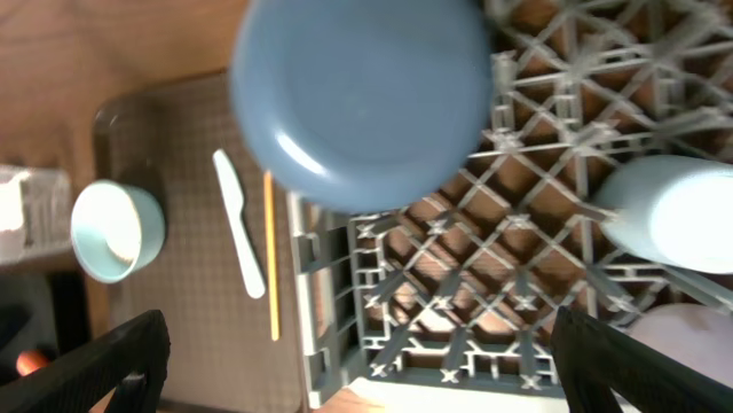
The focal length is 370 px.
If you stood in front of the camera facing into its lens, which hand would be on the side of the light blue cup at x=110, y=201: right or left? Right.
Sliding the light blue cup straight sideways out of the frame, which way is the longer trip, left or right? Right.
